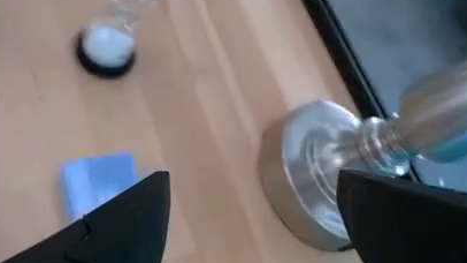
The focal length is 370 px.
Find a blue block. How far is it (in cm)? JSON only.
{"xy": [96, 177], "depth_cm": 22.4}
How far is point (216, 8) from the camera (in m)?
0.380
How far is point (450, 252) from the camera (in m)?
0.062
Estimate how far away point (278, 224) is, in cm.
30.5
